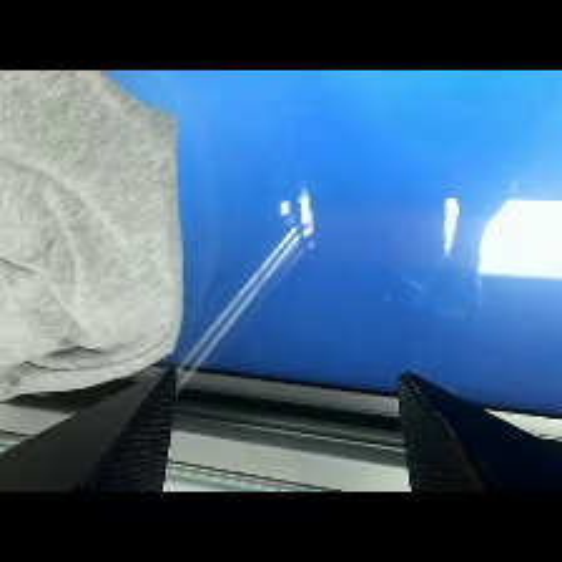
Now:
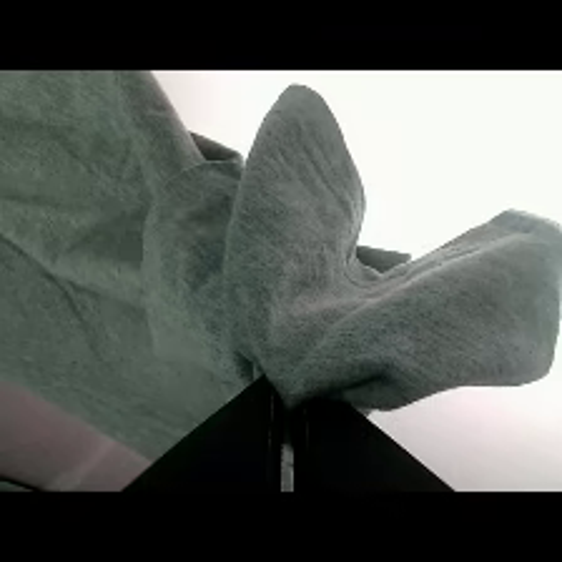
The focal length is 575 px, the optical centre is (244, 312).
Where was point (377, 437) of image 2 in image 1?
on the gripper
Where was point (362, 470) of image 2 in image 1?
on the gripper
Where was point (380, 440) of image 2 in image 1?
on the gripper
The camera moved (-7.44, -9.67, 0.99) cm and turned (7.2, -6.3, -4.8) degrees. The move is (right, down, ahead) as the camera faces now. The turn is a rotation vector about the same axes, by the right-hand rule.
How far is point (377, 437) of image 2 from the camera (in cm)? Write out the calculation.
Same point in image 1: it moves with the camera, so can't triangulate
Estimated depth ≈ 12.5 cm
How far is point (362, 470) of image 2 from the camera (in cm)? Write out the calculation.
Same point in image 1: it moves with the camera, so can't triangulate
Estimated depth ≈ 10.9 cm
